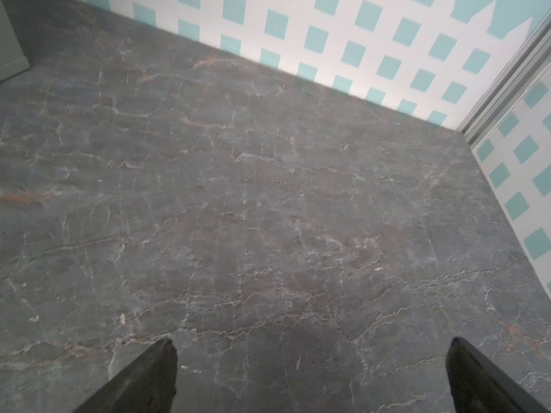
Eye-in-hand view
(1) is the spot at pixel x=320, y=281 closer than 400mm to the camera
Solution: Yes.
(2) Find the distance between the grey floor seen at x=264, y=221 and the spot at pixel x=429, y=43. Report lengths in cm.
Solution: It's about 35.9cm.
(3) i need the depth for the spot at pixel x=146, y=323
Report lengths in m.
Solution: The spot at pixel x=146, y=323 sits about 0.174m away.
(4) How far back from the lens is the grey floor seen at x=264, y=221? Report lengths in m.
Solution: 0.234m from the camera.
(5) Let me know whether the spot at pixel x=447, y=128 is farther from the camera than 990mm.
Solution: No.
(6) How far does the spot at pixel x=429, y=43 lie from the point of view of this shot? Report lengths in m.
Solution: About 0.373m from the camera.
